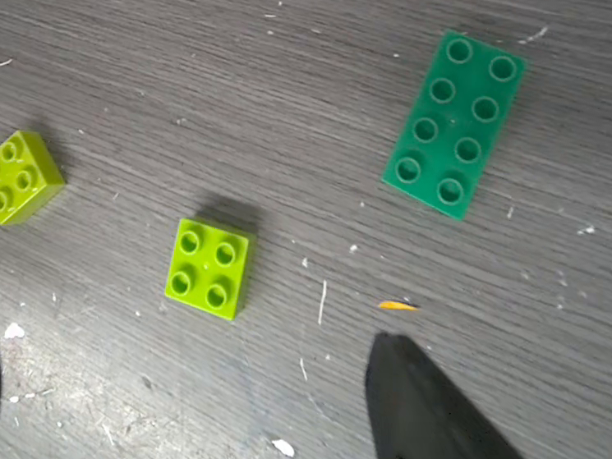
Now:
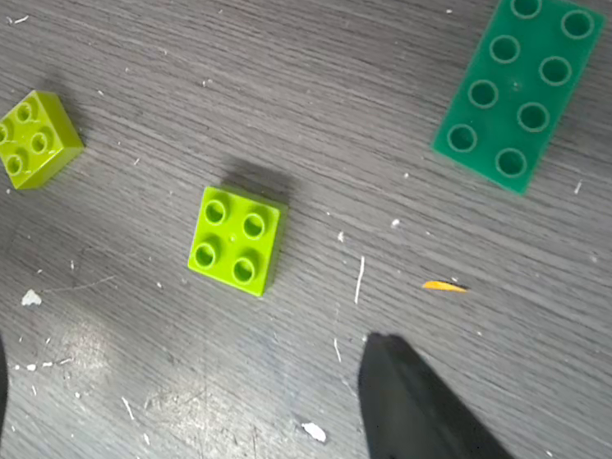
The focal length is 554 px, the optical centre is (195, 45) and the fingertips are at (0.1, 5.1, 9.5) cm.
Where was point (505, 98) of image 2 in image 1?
[444, 134]
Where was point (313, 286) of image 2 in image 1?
[280, 309]
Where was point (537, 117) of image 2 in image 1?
[471, 151]
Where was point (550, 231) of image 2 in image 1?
[488, 252]
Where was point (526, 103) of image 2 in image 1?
[461, 138]
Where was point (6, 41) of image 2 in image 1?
out of view
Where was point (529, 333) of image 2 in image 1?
[472, 346]
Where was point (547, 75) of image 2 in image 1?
[479, 113]
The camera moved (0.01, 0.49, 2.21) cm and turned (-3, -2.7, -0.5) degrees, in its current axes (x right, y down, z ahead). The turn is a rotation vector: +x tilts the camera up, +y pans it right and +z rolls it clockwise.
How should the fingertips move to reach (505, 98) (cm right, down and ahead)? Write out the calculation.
In image 1: (444, 134)
Lens distortion: small
Corrected for the turn = (444, 134) rotated by (3, 2.7, 0.5) degrees = (473, 108)
Shift in x = 473 − 505 = -32 px
Pixels from centre = 473 − 195 = 278 px
Depth = (focal length × move right − pixels from centre × move ahead) / shift = (554 × 0.01 − 278 × 2.21) / (-32) = (5.54 − 614.38) / (-32) = -608.84 / (-32) = 19.0 cm
Right of the camera = (x − centre x) × depth / focal length = (505 − 195) × 19.0 / 554 = 10.6 cm
Down from the camera = (y − centre y) × depth / focal length = (98 − 45) × 19.0 / 554 = 1.8 cm
Offset = (right, down, depth) − fingertips = (10.6, 1.8, 19.0) − (0.1, 5.1, 9.5) = (10.5, -3.3, 9.5) cm
Between the fingers? no
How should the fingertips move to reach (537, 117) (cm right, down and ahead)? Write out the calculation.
In image 1: (471, 151)
Lens distortion: small
Corrected for the turn = (471, 151) rotated by (3, 2.7, 0.5) degrees = (501, 126)
Shift in x = 501 − 537 = -36 px
Pixels from centre = 501 − 195 = 306 px
Depth = (focal length × move right − pixels from centre × move ahead) / shift = (554 × 0.01 − 306 × 2.21) / (-36) = (5.54 − 676.26) / (-36) = -670.72 / (-36) = 18.6 cm
Right of the camera = (x − centre x) × depth / focal length = (537 − 195) × 18.6 / 554 = 11.5 cm
Down from the camera = (y − centre y) × depth / focal length = (117 − 45) × 18.6 / 554 = 2.4 cm
Offset = (right, down, depth) − fingertips = (11.5, 2.4, 18.6) − (0.1, 5.1, 9.5) = (11.4, -2.7, 9.1) cm
Between the fingers? no
